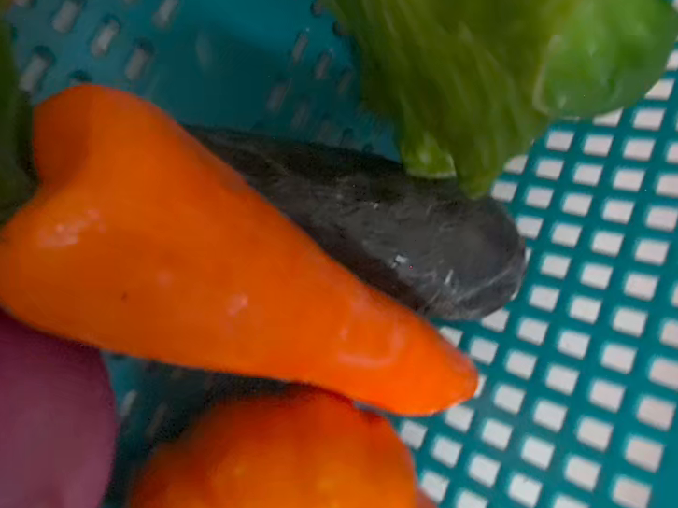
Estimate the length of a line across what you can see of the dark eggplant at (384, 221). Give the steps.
Real span ≈ 10.2 cm
Edges: (195, 129), (518, 287)
Span in the image = sqrt((518 - 195)^2 + (287 - 129)^2) = 360 px
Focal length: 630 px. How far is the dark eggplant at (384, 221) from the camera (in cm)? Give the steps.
Distance from the camera = focal length * real span / span in the image = 630 * 10.2 / 360 = 17.9 cm
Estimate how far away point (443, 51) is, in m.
0.135
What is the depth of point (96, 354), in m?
0.112
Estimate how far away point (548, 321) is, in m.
0.196
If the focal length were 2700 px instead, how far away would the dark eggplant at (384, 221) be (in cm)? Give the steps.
Distance from the camera = focal length * real span / span in the image = 2700 * 10.2 / 360 = 76.5 cm
